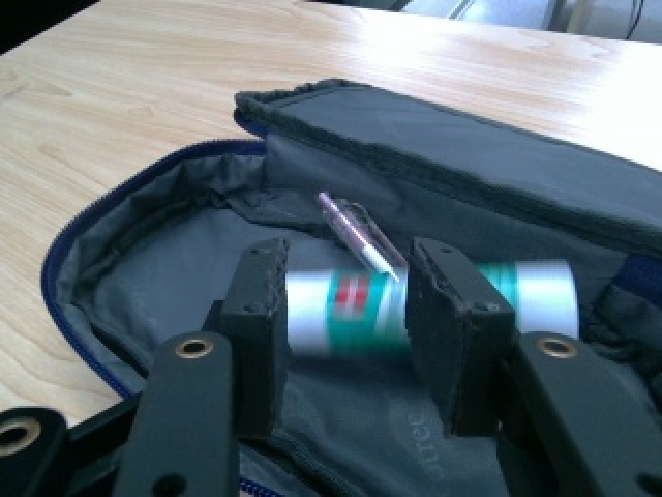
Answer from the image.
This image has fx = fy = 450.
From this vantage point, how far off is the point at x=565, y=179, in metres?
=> 0.167 m
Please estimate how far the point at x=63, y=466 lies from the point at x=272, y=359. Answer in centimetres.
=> 3.2 cm
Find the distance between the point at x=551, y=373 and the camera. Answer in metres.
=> 0.063 m
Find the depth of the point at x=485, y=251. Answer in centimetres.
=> 16.9 cm
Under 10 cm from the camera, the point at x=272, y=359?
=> Yes
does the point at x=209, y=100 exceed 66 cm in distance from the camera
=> No
